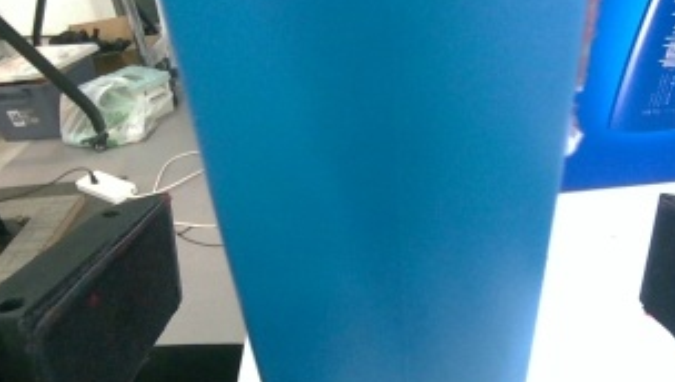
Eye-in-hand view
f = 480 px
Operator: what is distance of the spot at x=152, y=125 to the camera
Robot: 2.61 m.
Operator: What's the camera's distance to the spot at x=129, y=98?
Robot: 2.61 m.
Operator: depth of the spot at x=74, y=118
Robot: 2.51 m.
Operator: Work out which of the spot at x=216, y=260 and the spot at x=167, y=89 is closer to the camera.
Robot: The spot at x=216, y=260.
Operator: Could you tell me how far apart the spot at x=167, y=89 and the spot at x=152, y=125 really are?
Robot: 0.33 m.
